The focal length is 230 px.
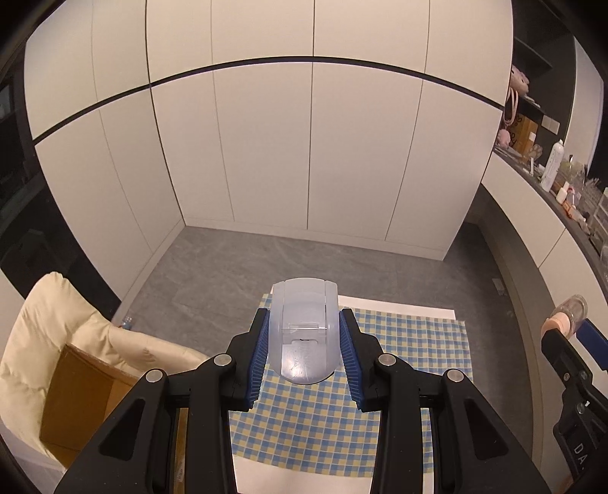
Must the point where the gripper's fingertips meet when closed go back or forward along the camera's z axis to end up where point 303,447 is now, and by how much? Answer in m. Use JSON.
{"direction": "forward", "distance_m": 0.223}

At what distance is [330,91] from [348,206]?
603 millimetres

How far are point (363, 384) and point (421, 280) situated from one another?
4.430 ft

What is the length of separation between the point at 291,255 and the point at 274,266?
125 mm

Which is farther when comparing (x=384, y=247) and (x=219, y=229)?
(x=219, y=229)

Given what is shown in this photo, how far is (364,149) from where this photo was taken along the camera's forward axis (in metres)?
0.97

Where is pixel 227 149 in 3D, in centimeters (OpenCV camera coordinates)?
(-38.9, -56.1, 107.8)

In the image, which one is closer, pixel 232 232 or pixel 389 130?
pixel 389 130

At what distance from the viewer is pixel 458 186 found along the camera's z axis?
0.97 m

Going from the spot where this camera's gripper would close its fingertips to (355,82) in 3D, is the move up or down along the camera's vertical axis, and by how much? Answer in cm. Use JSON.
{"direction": "up", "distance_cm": 75.8}

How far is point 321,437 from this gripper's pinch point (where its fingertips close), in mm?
408

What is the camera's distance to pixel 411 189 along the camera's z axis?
1052 mm

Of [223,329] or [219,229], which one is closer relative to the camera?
[223,329]

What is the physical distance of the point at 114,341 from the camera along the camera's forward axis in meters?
0.42

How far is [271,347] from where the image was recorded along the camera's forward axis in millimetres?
116

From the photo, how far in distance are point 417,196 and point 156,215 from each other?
1487 mm

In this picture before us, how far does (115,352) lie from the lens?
1.432 feet

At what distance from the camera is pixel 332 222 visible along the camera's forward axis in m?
1.31

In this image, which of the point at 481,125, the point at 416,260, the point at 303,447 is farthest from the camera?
the point at 416,260

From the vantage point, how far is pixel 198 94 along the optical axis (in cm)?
86.0

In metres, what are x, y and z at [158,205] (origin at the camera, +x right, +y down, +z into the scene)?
(-0.883, -0.317, 1.208)

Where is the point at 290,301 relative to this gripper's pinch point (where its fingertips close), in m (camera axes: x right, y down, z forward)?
(-0.006, -0.011, -0.004)

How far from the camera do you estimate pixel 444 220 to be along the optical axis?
1.13 metres

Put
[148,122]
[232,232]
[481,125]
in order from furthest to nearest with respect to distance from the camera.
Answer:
[232,232]
[148,122]
[481,125]

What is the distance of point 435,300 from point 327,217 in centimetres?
76.8

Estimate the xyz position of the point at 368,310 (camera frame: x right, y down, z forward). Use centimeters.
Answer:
(17.1, 13.9, 58.7)

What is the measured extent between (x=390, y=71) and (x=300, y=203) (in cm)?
82.5
